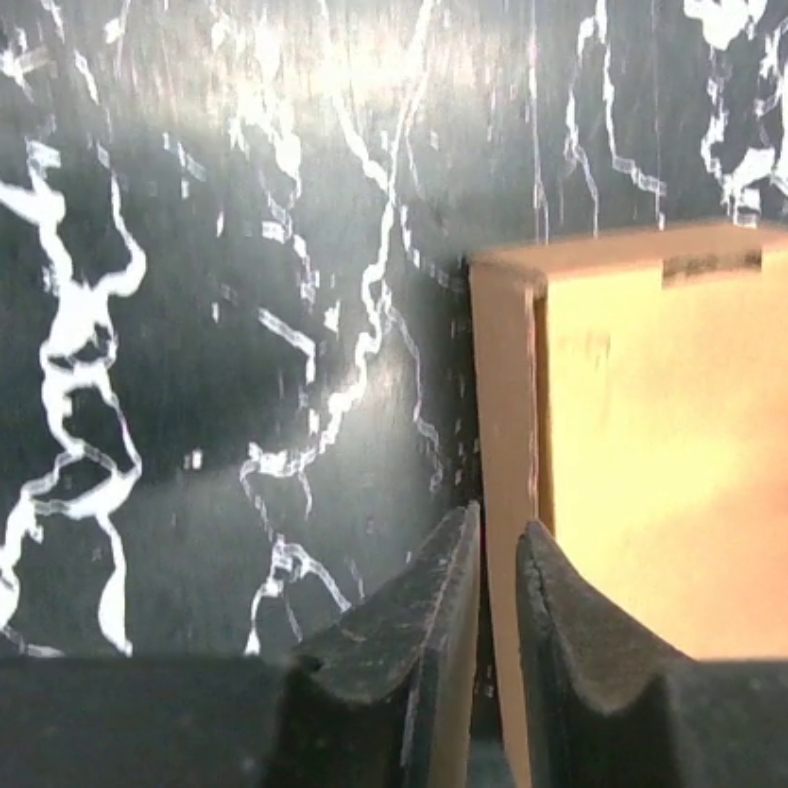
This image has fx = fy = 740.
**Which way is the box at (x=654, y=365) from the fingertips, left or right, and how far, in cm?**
For the box at (x=654, y=365): 3.8cm right.

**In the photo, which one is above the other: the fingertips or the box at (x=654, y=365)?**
In the photo, the box at (x=654, y=365) is above the fingertips.

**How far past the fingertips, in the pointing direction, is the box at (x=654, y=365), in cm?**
4.9cm or so.

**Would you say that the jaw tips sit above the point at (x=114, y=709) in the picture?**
Yes.

